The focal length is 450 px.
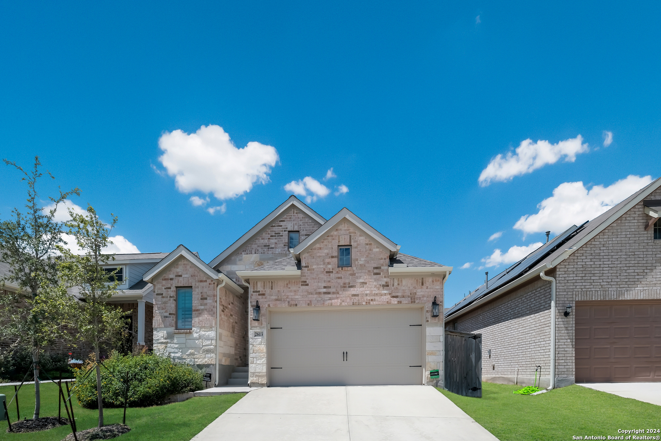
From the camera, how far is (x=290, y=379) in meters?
13.7

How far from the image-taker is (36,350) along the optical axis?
382 inches

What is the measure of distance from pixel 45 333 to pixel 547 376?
42.1 feet

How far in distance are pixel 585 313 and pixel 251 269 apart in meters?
11.5

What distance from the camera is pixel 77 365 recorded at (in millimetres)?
17203

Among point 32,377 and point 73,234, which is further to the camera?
point 32,377

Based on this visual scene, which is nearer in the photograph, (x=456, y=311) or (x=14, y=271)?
(x=14, y=271)

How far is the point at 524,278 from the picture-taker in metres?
14.1

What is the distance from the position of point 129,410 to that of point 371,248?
7.55 metres

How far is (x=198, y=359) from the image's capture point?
14.0 metres

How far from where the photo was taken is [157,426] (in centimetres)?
884

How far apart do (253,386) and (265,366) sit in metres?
0.67

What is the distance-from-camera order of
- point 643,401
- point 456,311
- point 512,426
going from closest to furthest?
1. point 512,426
2. point 643,401
3. point 456,311

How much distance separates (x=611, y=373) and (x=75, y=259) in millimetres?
14045

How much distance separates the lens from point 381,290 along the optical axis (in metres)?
13.4

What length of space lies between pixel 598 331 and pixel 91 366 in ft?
45.5

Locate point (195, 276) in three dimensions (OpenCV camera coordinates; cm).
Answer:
(-437, 180, 1466)

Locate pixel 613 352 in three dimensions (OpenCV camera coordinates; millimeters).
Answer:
(8066, 3763, 12938)

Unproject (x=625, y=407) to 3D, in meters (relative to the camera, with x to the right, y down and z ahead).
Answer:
(6.38, 4.05, 9.82)

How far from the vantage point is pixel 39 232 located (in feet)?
31.8

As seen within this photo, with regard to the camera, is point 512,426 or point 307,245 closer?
point 512,426

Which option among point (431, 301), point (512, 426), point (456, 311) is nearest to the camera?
point (512, 426)

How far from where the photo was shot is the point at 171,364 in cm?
1281
